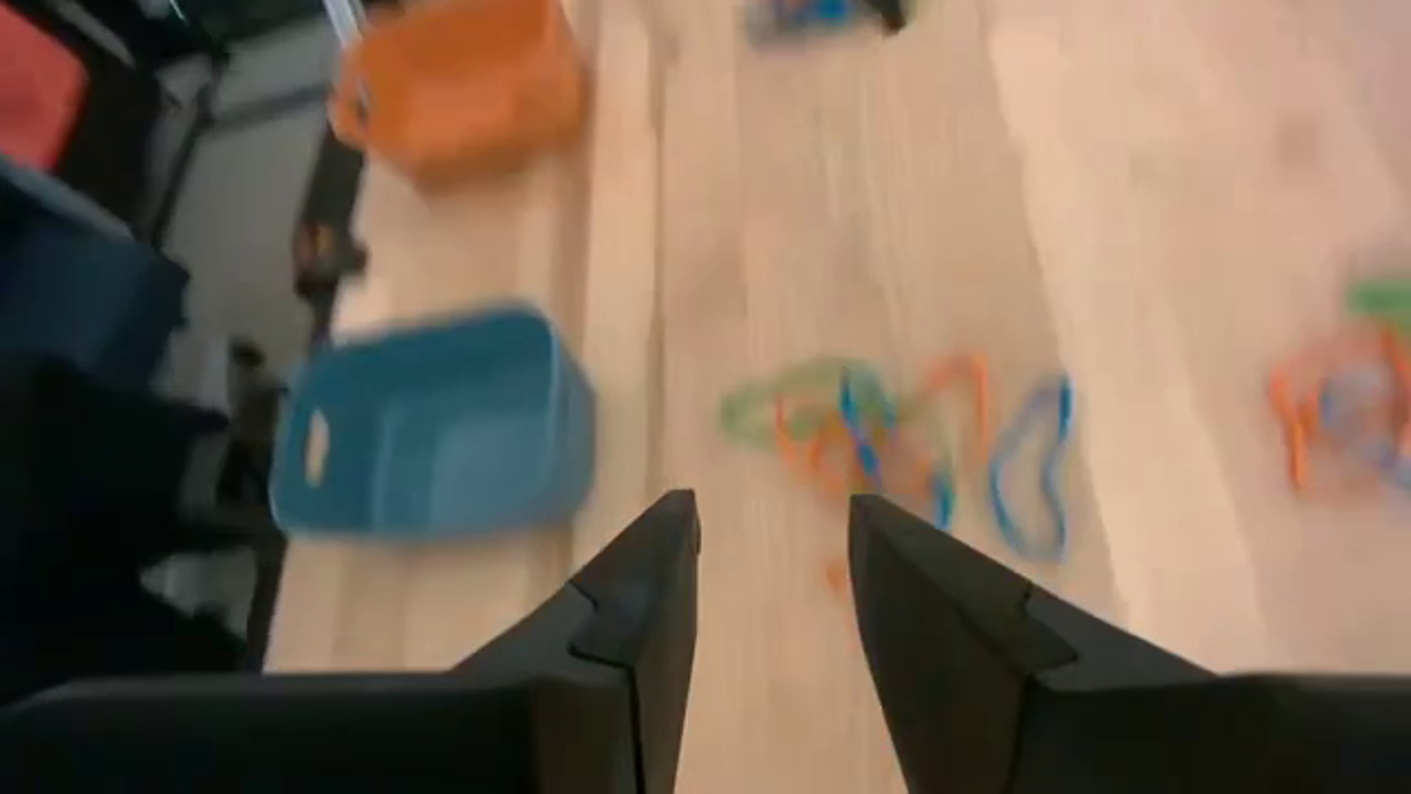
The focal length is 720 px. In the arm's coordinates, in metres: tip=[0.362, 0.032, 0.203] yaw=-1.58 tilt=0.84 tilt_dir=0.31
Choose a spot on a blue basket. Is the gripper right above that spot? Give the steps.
Blue basket: at (453, 404)
Where the gripper would land: (905, 650)
Error right in the image: about -0.233 m
Error up in the image: about 0.137 m
Image right, in the arm's axes = (cos(yaw), sin(yaw)) = (cos(-1.58), sin(-1.58)) = (-0.009, -1.000)
Image up, in the arm's axes = (-sin(yaw), cos(yaw)) = (1.000, -0.009)
Move = error right * image right + error up * image up = -0.233 * (-0.009, -1.000) + 0.137 * (1.000, -0.009) = (0.139, 0.232) m
Goal = tip + move = (0.362, 0.032) + (0.139, 0.232) = (0.501, 0.264) m
Distance to move = sqrt(0.139^2 + 0.232^2) = 0.270 m
Lined up (within 0.02 m)? 0.270 >= 0.02, so no
